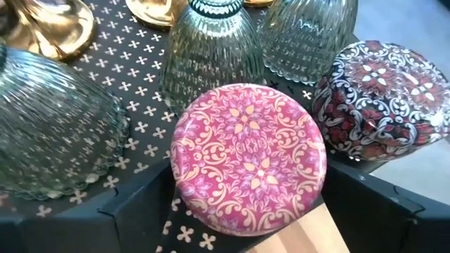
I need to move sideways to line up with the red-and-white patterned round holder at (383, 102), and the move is 2.3 inches to the right.
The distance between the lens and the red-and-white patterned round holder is 3.9 inches.
